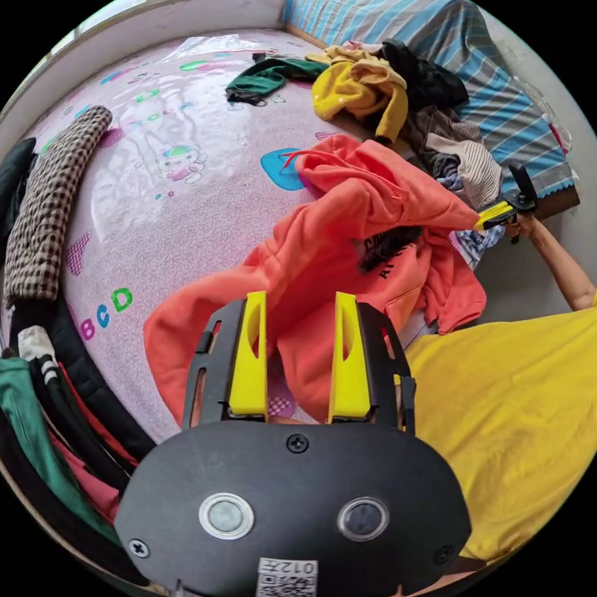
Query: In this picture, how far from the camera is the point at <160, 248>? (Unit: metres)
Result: Its depth is about 0.387 m.
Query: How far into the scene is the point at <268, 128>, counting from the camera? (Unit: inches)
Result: Close to 20.6 in.
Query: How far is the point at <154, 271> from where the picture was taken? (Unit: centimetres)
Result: Depth: 37.8 cm.
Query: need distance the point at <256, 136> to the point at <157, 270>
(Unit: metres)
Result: I'd say 0.534 m.
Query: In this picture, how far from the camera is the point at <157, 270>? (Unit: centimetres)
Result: Depth: 38.1 cm.
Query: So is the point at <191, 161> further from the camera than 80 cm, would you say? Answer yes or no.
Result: No
